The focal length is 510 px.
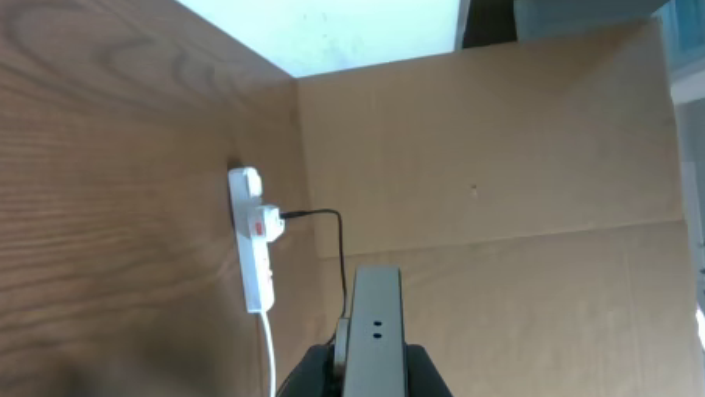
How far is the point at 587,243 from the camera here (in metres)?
1.022

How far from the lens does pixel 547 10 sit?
1044 millimetres

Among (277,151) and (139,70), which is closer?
(139,70)

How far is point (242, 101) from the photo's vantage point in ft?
2.635

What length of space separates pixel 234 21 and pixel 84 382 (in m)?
0.514

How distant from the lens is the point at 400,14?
0.774 metres

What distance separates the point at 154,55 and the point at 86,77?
132mm

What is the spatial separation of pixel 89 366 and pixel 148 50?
1.068 feet

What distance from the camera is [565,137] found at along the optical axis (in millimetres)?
1020

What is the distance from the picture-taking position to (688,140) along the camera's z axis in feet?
10.808

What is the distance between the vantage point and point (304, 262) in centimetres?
103.2

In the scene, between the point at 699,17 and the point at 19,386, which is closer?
the point at 19,386

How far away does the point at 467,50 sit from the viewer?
1.053m

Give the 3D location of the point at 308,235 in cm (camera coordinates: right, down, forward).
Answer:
(-9.3, 8.0, 109.5)

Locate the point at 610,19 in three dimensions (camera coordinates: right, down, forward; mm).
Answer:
(538, -373, 1027)

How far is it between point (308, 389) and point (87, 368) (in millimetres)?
398

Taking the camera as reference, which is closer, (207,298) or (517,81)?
(207,298)

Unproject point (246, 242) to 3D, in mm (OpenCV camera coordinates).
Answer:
(-148, 61, 714)

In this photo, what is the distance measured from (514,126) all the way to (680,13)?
116.35 inches

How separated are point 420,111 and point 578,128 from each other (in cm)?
32.3

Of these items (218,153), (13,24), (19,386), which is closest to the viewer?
(19,386)

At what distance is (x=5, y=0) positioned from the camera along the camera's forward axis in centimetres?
36.4

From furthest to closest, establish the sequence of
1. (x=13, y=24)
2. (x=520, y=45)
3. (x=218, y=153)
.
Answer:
(x=520, y=45) > (x=218, y=153) > (x=13, y=24)
